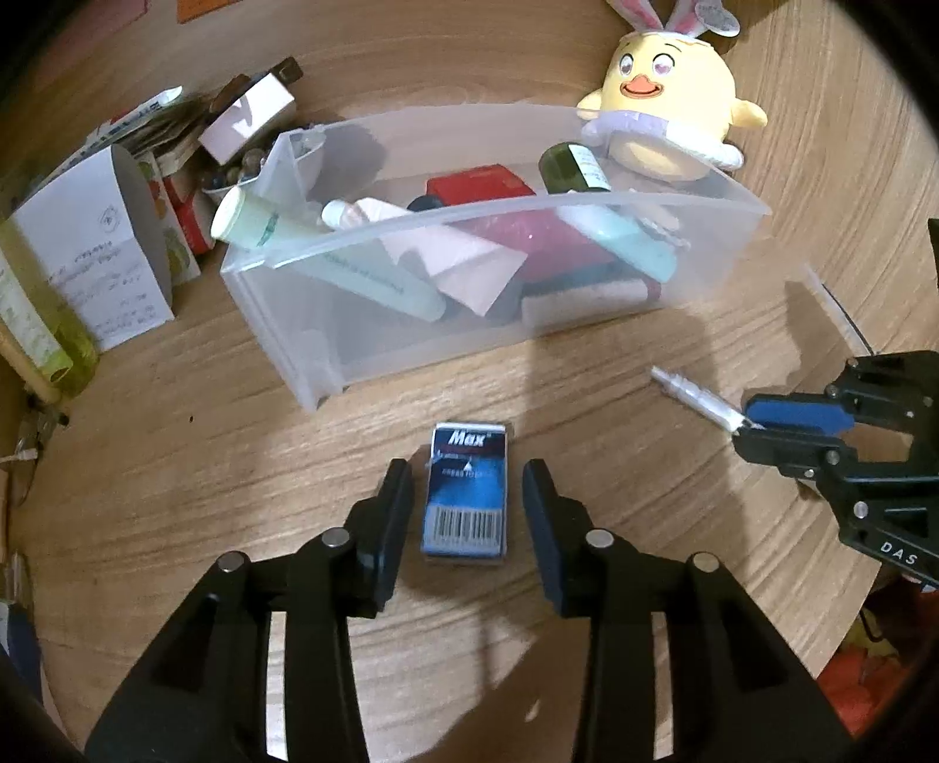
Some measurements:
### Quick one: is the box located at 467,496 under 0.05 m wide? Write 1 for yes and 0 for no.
1

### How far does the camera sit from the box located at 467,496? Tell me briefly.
The distance from the camera to the box located at 467,496 is 0.117 m.

